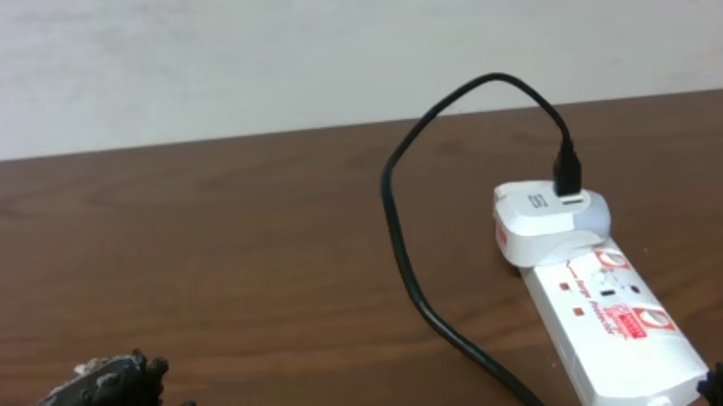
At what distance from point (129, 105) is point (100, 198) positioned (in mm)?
119

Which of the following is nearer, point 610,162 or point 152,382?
point 152,382

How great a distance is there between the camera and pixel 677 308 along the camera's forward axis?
0.33 m

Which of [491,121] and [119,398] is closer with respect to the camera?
[119,398]

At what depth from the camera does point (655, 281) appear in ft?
1.16

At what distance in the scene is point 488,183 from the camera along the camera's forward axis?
48.4 centimetres

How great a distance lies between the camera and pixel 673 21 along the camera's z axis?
0.58 meters

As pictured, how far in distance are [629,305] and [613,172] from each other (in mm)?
210

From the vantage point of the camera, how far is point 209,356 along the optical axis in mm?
350

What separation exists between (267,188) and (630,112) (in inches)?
15.60

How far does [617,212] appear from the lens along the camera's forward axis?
1.396ft

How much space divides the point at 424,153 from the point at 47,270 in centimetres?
33.1

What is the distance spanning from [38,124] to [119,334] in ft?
1.12

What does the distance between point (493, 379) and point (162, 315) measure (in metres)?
0.22

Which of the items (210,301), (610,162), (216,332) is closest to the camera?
(216,332)

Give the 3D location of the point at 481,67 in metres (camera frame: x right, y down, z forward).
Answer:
(0.133, -0.149, 0.604)

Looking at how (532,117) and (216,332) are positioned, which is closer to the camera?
(216,332)

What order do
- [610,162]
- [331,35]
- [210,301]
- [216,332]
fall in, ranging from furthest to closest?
1. [331,35]
2. [610,162]
3. [210,301]
4. [216,332]

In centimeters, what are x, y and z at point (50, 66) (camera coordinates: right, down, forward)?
(-30.6, -13.6, 59.0)

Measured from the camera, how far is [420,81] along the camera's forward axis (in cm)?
61.0

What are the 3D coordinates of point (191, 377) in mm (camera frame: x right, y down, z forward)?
(-97, 101, 337)

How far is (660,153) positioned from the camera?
1.638ft

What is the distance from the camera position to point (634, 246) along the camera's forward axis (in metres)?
0.39
